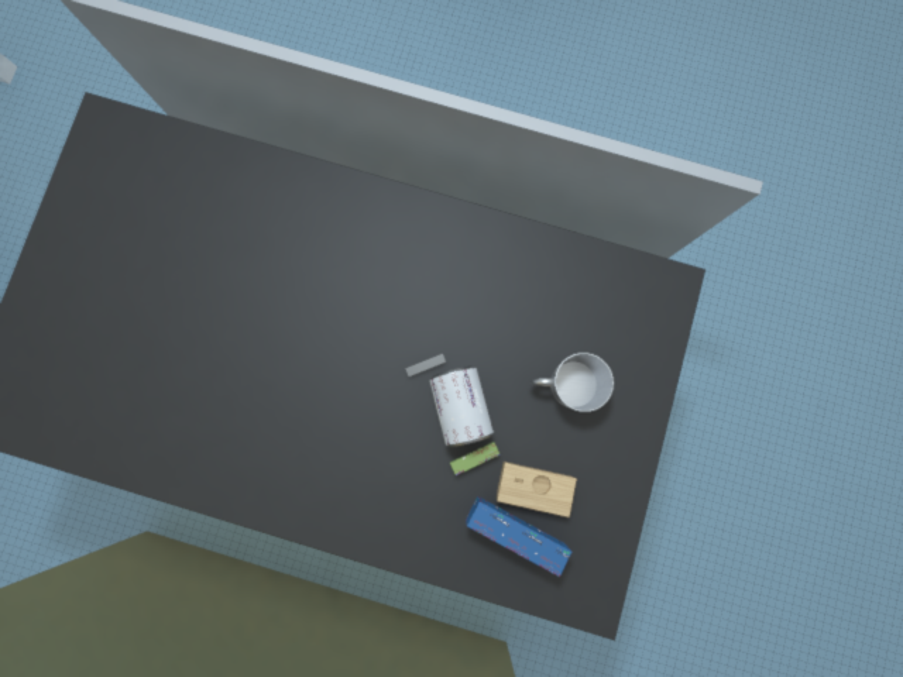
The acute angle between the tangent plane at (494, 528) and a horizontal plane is 0 degrees.
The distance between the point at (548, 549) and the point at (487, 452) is 16.4cm.
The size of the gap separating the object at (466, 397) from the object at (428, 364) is 1.7cm.
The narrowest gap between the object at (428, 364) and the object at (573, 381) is 13.7cm.
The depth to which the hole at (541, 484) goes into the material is 1.1cm.
